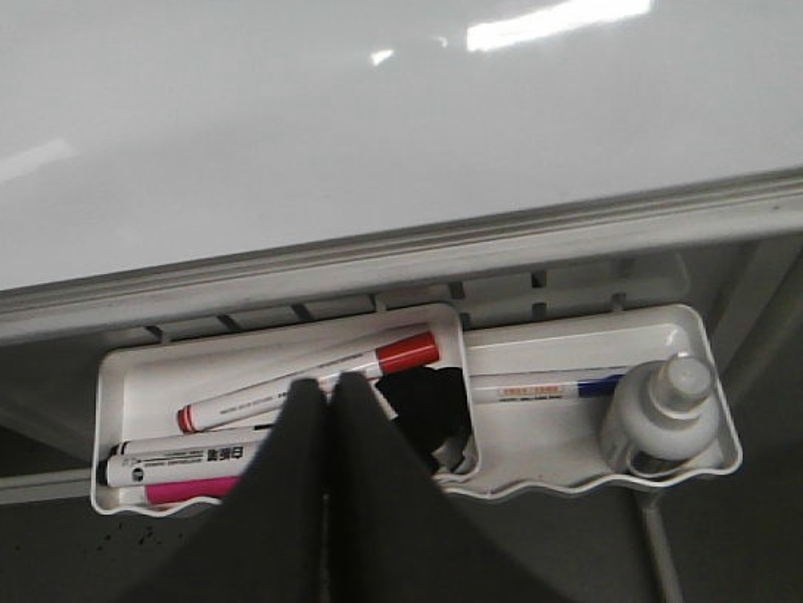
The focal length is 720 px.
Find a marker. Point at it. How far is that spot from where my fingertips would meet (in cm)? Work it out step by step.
Where the fingertips would meet: at (341, 429), depth ≈ 11.7 cm
Marker: at (417, 351), depth ≈ 36.5 cm
Ahead = object depth − fingertip depth = 36.5 − 11.7 = 24.8 cm
Right of the fingertips ≈ 4.0 cm
Down from the fingertips ≈ 2.8 cm
Total distance = √(ahead² + right² + down²) = √(24.8² + 4.0² + 2.8²) = 25.3 cm
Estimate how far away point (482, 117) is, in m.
0.21
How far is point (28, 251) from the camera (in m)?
0.25
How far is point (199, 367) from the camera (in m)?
0.40
